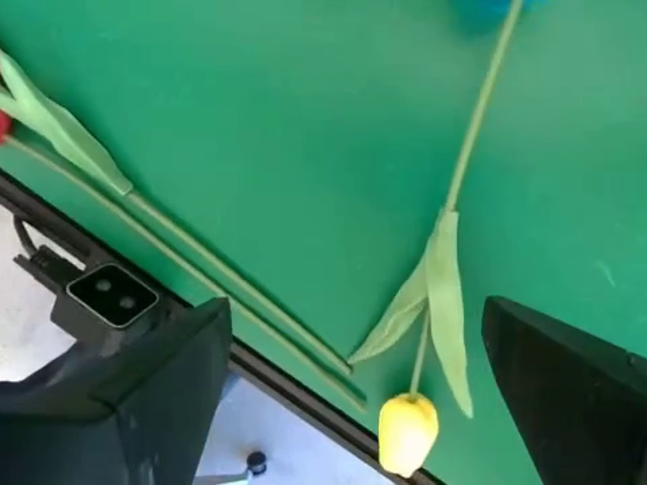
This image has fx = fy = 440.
Question: Report the depth value at the yellow tulip at 406,430.
[1] 48.6 cm [2] 26.5 cm
Answer: 2

Question: Straight-line distance, the yellow tulip at 406,430 to the spot at pixel 394,49?
[1] 22.0 cm [2] 10.1 cm
Answer: 1

Question: How far does the spot at pixel 394,49 lie from the point of view of this shot?
[1] 35.6 cm [2] 54.0 cm [3] 23.4 cm [4] 81.9 cm
Answer: 3

Question: Give the depth of the spot at pixel 155,206 relative to the camera.
[1] 13.2 cm [2] 28.9 cm
Answer: 2

Question: Give the 3D distance separating the spot at pixel 171,162 and the spot at pixel 275,321.
[1] 12.3 cm [2] 8.1 cm [3] 18.8 cm [4] 5.3 cm
Answer: 1

Question: I want to know how far the spot at pixel 171,360 is from the camera.
[1] 11.7 cm [2] 6.9 cm
Answer: 2

